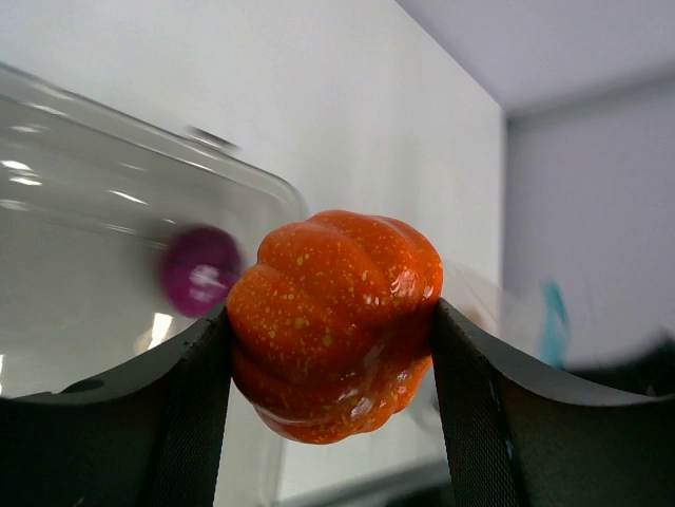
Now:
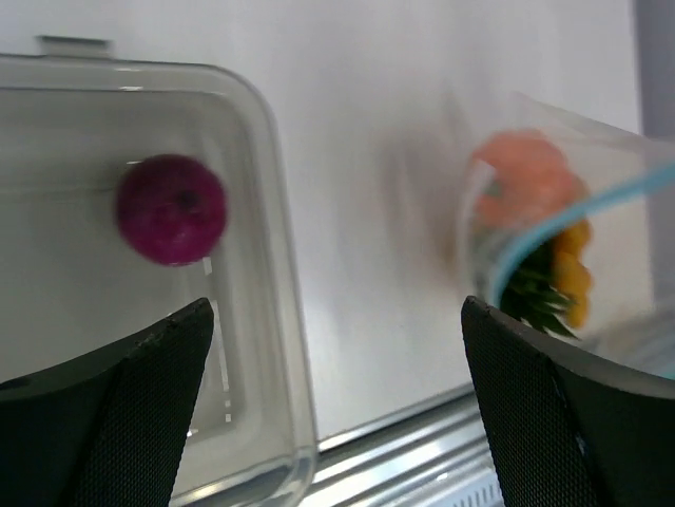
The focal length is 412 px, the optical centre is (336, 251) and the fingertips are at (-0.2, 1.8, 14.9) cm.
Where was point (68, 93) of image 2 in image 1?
[194, 169]
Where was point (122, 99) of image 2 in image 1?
[226, 185]
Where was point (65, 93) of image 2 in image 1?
[193, 169]
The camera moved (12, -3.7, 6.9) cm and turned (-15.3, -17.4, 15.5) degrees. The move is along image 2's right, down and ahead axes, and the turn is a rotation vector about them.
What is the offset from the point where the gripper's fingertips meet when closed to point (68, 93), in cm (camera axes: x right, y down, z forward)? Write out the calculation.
Same point in image 1: (194, 169)
Lens distortion: small
Without the rotation = (194, 169) rotated by (15.3, 17.4, -15.5) degrees = (286, 82)
Parallax in x = 286 − 68 = 218 px
Pixels from centre = 286 − 336 = -50 px
Depth = (focal length × move right − pixels from centre × move ahead) ÷ parallax = (412 × 12 − (-50) × 6.9) ÷ 218 = (4944 − (-345)) ÷ 218 = 5289 ÷ 218 = 24.3 cm
Right of the camera ≈ -16.0 cm
Down from the camera ≈ -9.3 cm
From the fingertips = (right, down, depth) − fingertips = (-16.0, -9.3, 24.3) − (-0.2, 1.8, 14.9) = (-15.8, -11.1, 9.4) cm
Would the fingertips close on that exact spot? no
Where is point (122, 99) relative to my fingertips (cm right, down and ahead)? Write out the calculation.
Same point in image 1: (226, 185)
Lens distortion: small
Without the rotation = (226, 185) rotated by (15.3, 17.4, -15.5) degrees = (320, 87)
Parallax in x = 320 − 122 = 198 px
Pixels from centre = 320 − 336 = -16 px
Depth = (focal length × move right − pixels from centre × move ahead) ÷ parallax = (412 × 12 − (-16) × 6.9) ÷ 198 = (4944 − (-110.4)) ÷ 198 = 5054.4 ÷ 198 = 25.5 cm
Right of the camera = (x − centre x) × depth ÷ focal length = (122 − 336) × 25.5 ÷ 412 = -13.2 cm
Down from the camera = (y − centre y) × depth ÷ focal length = (99 − 251) × 25.5 ÷ 412 = -9.4 cm
From the fingertips = (right, down, depth) − fingertips = (-13.2, -9.4, 25.5) − (-0.2, 1.8, 14.9) = (-13.0, -11.2, 10.6) cm
Would the fingertips close on that exact spot? no
